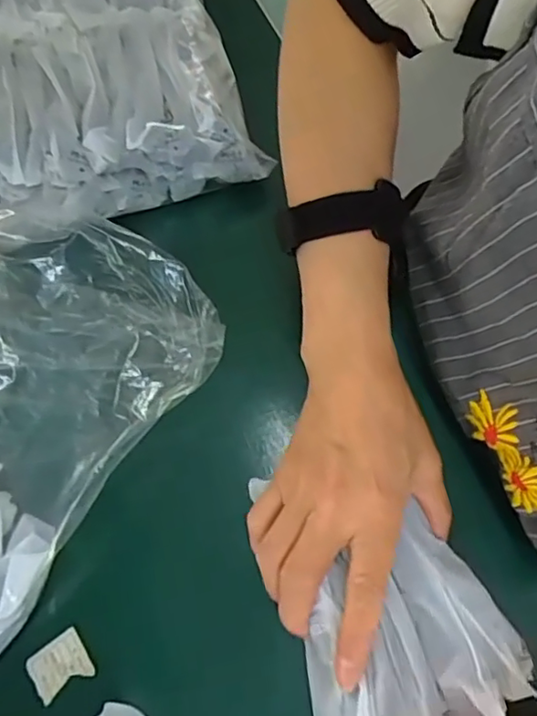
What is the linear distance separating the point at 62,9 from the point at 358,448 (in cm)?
38.4

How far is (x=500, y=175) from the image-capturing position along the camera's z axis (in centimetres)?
22.6

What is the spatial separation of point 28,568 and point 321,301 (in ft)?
0.684

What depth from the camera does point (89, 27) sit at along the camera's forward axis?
420 millimetres

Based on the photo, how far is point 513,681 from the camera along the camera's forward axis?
284 millimetres

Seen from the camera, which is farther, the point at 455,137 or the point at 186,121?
the point at 455,137

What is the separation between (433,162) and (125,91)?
23.8 centimetres

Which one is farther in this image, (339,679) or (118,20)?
(118,20)

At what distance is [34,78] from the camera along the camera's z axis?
1.356 feet

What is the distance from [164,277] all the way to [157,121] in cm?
13.0

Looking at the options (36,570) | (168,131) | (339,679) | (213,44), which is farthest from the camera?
(213,44)

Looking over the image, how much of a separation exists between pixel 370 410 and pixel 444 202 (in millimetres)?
124

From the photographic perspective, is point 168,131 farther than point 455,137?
No

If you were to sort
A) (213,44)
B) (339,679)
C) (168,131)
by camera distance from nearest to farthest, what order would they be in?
(339,679), (168,131), (213,44)

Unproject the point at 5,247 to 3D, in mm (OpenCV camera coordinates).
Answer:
(-142, -60, 325)

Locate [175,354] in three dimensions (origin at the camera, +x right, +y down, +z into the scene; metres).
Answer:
(-0.053, -0.003, 0.349)

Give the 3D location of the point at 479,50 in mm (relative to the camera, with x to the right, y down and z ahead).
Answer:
(95, -138, 250)

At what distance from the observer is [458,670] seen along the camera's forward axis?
28.3cm

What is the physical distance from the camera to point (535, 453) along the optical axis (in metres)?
0.275

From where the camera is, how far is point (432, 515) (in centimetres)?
31.9

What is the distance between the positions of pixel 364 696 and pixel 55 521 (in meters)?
0.192

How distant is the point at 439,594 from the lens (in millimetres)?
294

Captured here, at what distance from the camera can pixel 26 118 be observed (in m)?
0.403
